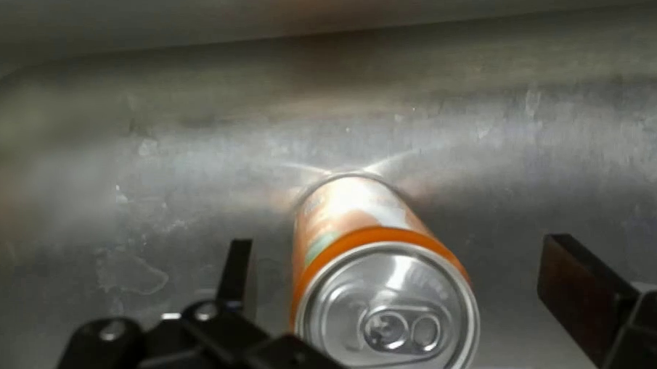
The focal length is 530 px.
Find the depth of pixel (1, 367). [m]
0.226
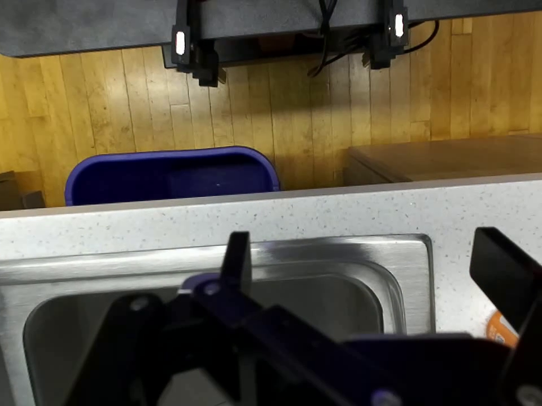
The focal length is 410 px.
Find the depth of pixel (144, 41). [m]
0.419
